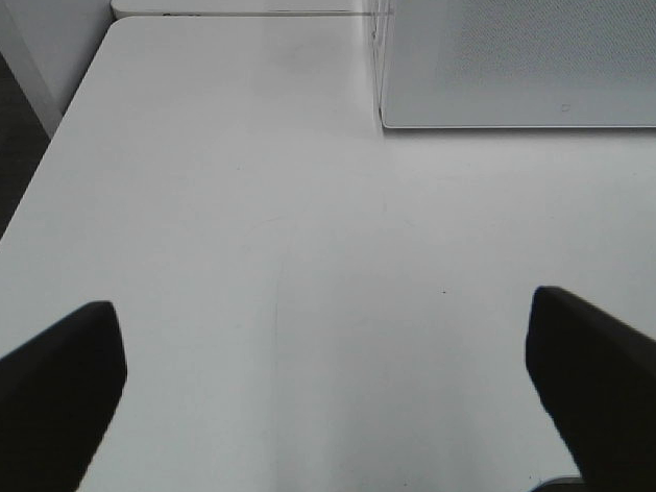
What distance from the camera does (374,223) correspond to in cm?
47.6

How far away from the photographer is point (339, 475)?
34.0 cm

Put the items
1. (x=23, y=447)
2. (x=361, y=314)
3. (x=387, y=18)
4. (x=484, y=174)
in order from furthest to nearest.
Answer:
(x=484, y=174) > (x=387, y=18) > (x=361, y=314) > (x=23, y=447)

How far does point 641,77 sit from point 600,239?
0.167 metres

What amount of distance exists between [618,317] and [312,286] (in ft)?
0.795

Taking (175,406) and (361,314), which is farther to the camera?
(361,314)

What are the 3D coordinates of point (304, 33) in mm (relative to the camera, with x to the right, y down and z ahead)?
(-33, -291, 696)

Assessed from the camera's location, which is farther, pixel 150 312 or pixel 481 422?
pixel 150 312

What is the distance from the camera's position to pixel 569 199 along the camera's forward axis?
48.8 cm

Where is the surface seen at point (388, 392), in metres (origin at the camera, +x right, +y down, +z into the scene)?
(0.043, 0.104, 0.374)

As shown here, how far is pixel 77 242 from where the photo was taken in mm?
469

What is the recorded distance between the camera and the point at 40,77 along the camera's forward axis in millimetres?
569

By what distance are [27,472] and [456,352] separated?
0.341m

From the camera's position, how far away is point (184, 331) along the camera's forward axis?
40.8 centimetres

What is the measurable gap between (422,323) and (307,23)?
0.494 m

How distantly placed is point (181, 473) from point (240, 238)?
0.653 feet

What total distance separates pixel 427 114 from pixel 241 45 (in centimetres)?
29.9

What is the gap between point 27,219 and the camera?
48.8 centimetres

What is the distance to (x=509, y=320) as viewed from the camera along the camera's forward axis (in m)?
0.410

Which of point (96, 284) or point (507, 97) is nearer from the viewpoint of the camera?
point (96, 284)

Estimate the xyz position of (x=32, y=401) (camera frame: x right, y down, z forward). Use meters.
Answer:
(-0.050, 0.027, 0.090)

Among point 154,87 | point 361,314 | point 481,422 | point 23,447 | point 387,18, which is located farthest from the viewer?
point 154,87

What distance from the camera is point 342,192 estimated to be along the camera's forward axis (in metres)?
0.503
